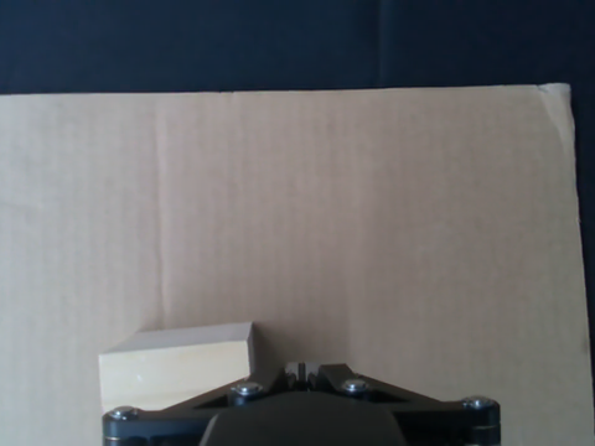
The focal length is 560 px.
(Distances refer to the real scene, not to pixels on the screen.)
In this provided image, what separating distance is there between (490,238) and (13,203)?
250 millimetres

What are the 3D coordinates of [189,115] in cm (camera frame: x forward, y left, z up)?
(29.8, 5.7, 5.7)

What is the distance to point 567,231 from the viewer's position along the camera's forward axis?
304 mm

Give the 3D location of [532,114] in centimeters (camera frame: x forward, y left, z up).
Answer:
(30.7, -13.0, 6.0)

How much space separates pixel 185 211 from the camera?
0.294m

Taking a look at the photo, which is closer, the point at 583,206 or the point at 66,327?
the point at 66,327

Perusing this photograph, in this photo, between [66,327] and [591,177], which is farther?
[591,177]

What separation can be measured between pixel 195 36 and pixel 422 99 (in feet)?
0.418

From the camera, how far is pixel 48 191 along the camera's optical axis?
0.292 m

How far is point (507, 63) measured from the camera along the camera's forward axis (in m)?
0.311

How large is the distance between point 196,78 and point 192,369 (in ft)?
0.509

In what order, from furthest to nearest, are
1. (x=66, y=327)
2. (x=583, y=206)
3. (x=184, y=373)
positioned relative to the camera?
(x=583, y=206) → (x=66, y=327) → (x=184, y=373)

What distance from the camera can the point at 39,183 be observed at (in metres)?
0.292

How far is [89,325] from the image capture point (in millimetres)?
289

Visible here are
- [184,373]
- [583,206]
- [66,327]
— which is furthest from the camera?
[583,206]

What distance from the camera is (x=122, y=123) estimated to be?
296 mm

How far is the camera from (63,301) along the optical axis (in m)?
0.289

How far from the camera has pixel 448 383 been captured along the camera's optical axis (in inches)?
11.64

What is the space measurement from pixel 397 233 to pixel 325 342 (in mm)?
69

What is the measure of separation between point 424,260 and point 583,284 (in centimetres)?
8.9

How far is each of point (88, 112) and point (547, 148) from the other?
24.7 centimetres

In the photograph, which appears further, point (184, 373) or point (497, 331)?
point (497, 331)

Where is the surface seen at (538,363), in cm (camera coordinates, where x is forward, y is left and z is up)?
(29.9, -12.9, -7.5)
